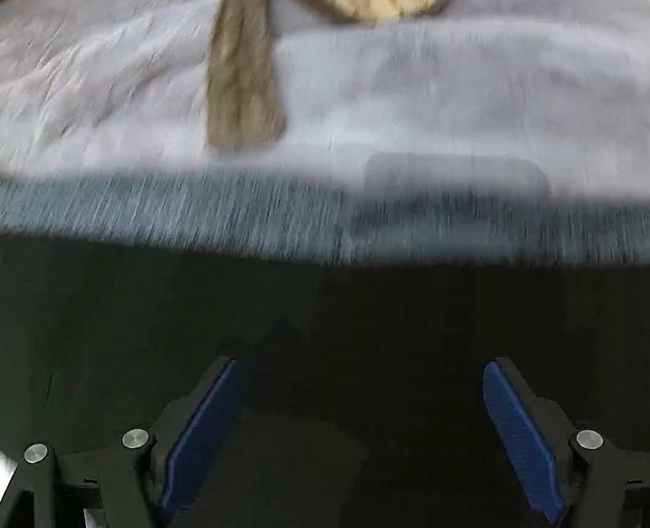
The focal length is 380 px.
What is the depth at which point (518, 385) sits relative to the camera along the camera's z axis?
0.091m

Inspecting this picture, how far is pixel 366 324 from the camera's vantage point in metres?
0.159

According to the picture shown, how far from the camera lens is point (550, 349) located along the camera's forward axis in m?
0.143

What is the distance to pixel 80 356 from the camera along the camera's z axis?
17.5 cm

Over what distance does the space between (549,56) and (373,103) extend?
0.344 ft

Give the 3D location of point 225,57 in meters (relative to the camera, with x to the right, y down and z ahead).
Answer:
(-0.058, -0.114, 0.185)

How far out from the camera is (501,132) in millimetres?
172

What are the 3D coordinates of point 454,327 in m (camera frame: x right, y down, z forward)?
(0.055, 0.027, 0.152)

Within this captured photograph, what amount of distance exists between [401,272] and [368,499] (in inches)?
3.95

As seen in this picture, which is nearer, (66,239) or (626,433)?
(626,433)

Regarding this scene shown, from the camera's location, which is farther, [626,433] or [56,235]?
[56,235]

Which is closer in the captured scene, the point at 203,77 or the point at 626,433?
the point at 626,433

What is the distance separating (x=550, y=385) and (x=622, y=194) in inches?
4.45

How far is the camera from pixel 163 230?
7.39 inches

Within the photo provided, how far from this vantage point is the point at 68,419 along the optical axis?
0.549 feet

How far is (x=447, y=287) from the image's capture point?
0.158 metres

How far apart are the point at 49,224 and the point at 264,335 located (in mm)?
173

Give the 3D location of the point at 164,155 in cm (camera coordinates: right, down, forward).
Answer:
(-9.4, -6.2, 20.0)

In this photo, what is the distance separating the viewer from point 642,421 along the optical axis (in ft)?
0.405

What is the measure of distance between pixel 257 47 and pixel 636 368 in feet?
0.847

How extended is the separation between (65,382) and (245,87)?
0.193 meters
